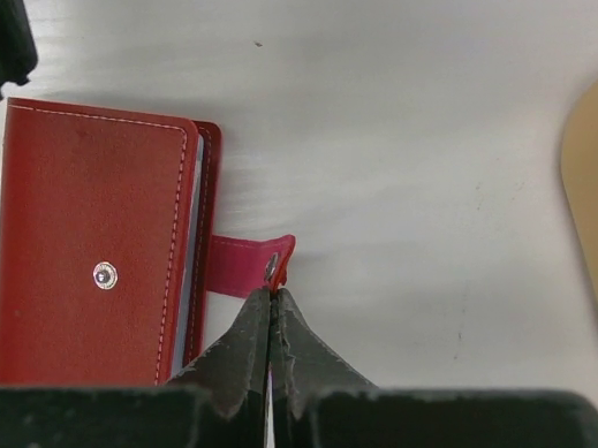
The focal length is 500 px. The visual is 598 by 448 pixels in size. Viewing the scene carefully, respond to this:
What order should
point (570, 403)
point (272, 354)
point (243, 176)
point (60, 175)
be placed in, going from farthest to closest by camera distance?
point (243, 176) > point (60, 175) > point (272, 354) > point (570, 403)

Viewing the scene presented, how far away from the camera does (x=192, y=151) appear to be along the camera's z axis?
0.15 metres

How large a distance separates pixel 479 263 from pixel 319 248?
0.209 feet

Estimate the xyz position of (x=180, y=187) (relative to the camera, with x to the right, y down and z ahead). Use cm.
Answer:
(-3.6, -1.1, 15.0)

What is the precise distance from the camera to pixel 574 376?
20.6cm

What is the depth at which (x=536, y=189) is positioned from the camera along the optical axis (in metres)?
0.20

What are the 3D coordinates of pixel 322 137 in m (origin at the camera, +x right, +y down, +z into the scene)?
(0.008, -0.032, 0.190)

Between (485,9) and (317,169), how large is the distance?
86mm

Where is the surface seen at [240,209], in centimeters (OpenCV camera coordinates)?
(-2.3, -0.6, 19.0)

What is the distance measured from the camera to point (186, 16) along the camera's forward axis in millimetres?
182

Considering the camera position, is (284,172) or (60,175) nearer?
(60,175)

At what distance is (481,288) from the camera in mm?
200

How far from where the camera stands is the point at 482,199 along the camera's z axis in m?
0.20

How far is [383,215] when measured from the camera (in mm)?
194

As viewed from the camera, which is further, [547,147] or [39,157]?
[547,147]

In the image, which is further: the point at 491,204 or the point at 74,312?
the point at 491,204

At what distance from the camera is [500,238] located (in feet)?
0.65

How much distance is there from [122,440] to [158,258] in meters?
0.13

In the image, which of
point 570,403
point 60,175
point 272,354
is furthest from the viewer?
point 60,175

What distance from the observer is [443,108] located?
0.19 metres

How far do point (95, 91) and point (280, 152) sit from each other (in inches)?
2.84

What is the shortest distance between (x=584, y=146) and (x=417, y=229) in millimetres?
63
